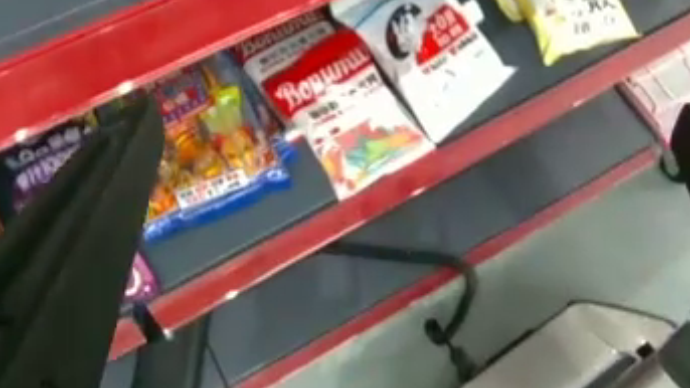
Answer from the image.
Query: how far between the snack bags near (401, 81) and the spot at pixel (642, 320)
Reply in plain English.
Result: The vector from the snack bags near (401, 81) to the spot at pixel (642, 320) has a length of 21.2 inches.
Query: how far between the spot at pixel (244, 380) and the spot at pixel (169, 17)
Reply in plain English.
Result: The vector from the spot at pixel (244, 380) to the spot at pixel (169, 17) has a length of 32.1 inches.
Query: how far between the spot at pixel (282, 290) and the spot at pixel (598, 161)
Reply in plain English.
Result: The vector from the spot at pixel (282, 290) to the spot at pixel (598, 161) has a length of 24.1 inches.
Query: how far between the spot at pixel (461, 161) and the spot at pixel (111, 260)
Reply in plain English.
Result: The vector from the spot at pixel (461, 161) to the spot at pixel (111, 260) has a length of 27.6 inches.
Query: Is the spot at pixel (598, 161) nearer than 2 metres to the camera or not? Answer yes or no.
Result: Yes.
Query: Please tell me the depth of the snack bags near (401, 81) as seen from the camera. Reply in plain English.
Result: Relative to the camera, the snack bags near (401, 81) sits at a depth of 29.3 inches.
